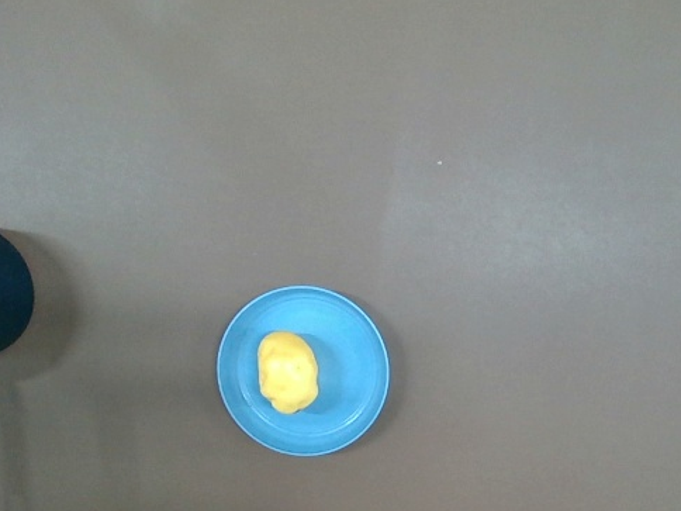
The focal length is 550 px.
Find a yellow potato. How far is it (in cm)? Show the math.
Location: (289, 366)
Edge pixels: (287, 332), (287, 413)
Size in pixels = 413 − 332 = 81 px
True size ≈ 8.8 cm
Depth = focal length × true size ÷ size in pixels = 550 × 8.8 ÷ 81 = 59.8 cm
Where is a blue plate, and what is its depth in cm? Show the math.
Location: (345, 341)
Edge pixels: (217, 370), (389, 370)
Size in pixels = 389 − 217 = 172 px
True size ≈ 19.7 cm
Depth = focal length × true size ÷ size in pixels = 550 × 19.7 ÷ 172 = 63.0 cm
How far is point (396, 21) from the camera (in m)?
0.593
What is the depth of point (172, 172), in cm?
61.6
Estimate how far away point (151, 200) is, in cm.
62.0
